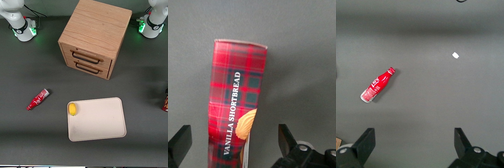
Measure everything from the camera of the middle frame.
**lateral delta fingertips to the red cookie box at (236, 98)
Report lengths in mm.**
5 mm to the right, more or less.

